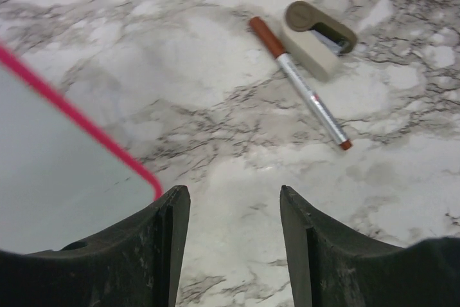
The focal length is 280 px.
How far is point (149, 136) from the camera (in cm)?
24.3
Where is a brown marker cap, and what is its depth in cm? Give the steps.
Location: (258, 25)
Edges: (252, 18), (281, 54)
Apparent span = sqrt((281 - 252)^2 + (54 - 18)^2) = 46 px
Actual span: about 4.1 cm
Distance = focal length * actual span / apparent span = 280 * 4.1 / 46 = 25.0 cm
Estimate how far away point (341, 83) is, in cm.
25.1
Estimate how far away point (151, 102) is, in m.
0.245
